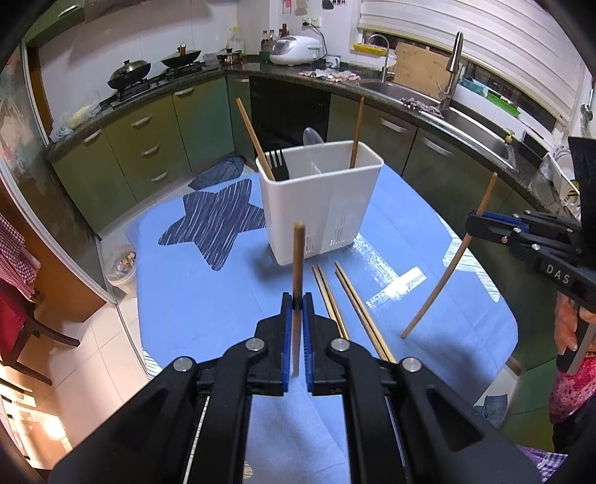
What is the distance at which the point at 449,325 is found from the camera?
11.05 inches

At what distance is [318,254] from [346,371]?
0.962ft

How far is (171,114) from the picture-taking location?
1.13m

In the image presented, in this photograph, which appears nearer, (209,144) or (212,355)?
(212,355)

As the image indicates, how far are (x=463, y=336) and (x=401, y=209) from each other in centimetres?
27.7

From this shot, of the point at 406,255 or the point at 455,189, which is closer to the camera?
the point at 406,255

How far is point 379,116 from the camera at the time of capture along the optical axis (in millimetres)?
738

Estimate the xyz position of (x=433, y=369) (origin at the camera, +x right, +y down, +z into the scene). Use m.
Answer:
(0.192, 0.175, 0.242)

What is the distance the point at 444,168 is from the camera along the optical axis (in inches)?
26.10

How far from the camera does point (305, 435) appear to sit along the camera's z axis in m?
0.20

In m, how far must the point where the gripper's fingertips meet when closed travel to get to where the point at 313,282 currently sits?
0.20

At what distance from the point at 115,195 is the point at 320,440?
1668 millimetres

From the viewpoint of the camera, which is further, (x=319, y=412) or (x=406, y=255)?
(x=406, y=255)

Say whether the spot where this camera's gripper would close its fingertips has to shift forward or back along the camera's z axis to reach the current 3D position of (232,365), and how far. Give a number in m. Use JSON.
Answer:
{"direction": "back", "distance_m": 0.065}

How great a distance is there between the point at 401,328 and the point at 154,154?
1604 millimetres

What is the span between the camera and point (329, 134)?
0.98 metres

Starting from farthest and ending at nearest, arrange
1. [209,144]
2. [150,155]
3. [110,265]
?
[209,144], [150,155], [110,265]

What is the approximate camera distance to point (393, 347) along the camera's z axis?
267 millimetres

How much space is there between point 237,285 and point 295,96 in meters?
1.01

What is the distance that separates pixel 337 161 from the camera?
290 mm

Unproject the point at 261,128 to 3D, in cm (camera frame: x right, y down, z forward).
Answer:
(-21.5, -73.6, 131.6)

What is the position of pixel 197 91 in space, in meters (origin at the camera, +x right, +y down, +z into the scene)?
(-0.636, -0.991, 1.140)

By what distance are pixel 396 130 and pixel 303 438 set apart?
90.0 cm

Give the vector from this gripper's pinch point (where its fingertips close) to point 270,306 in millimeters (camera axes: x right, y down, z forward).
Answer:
(-34, 50, 174)

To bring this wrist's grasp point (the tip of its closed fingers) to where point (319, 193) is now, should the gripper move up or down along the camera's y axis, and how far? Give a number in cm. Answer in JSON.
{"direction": "up", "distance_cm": 9.1}

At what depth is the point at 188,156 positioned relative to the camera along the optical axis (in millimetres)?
1449

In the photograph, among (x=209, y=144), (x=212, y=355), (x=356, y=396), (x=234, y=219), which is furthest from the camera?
(x=209, y=144)
